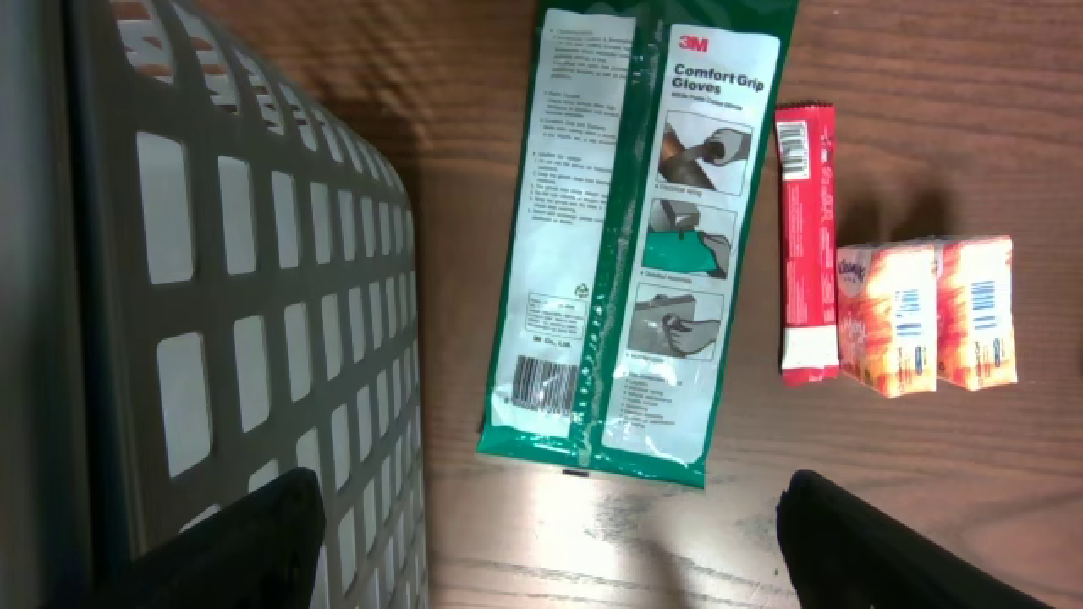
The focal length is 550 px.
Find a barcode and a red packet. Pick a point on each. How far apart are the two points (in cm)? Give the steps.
Barcode: pixel (544, 386), depth ≈ 32.3 cm
Red packet: pixel (802, 120), depth ≈ 30.2 cm
Difference in the image plane ≈ 20.7 cm
Depth difference = 32.3 - 30.2 = 2.1 cm
Distance = √(difference in the image plane² + depth difference²) = √(20.7² + 2.1²) = 20.8 cm
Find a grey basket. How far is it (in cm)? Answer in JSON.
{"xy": [246, 247], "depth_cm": 13.0}
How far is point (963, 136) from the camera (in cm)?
30.3
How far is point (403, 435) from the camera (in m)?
0.28
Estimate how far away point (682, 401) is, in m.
0.32
